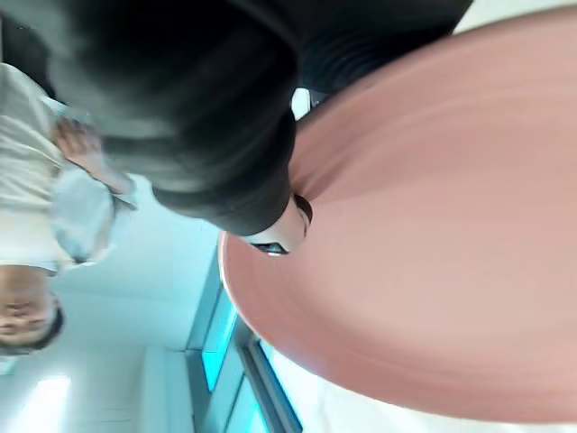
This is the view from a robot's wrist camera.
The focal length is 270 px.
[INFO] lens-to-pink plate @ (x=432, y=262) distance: 155 mm
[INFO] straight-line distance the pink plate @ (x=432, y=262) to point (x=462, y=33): 123 mm
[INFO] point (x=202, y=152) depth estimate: 51 mm
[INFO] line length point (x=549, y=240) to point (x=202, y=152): 166 mm
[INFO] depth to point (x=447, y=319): 176 mm
